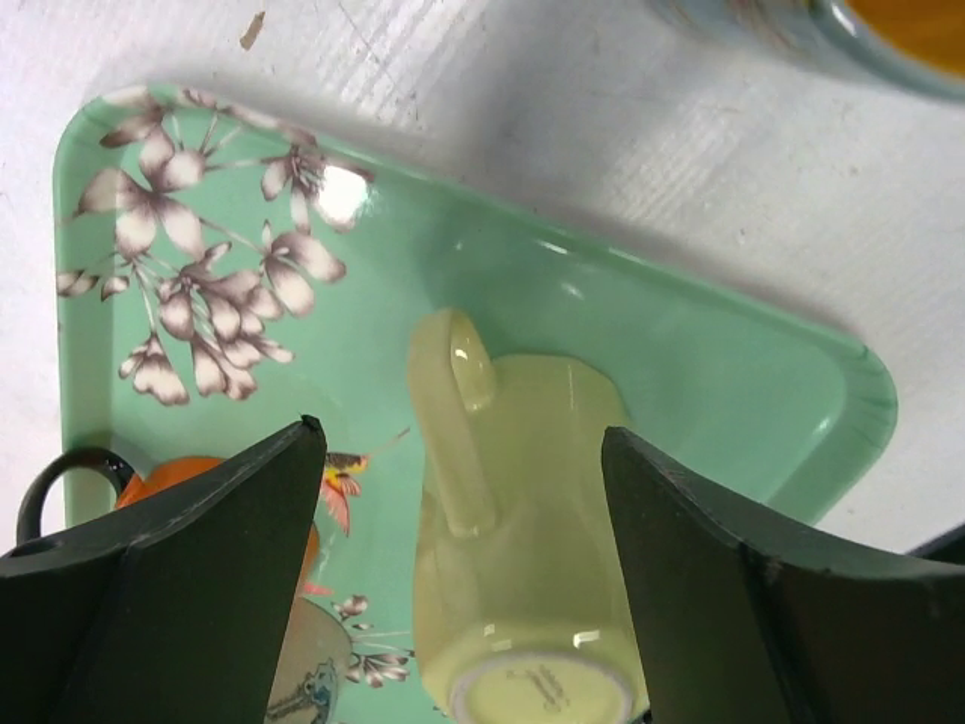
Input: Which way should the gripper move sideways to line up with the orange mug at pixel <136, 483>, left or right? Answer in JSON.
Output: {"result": "left"}
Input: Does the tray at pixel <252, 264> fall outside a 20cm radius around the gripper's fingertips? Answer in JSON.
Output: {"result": false}
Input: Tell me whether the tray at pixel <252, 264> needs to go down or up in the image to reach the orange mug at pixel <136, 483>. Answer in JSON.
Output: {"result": "down"}
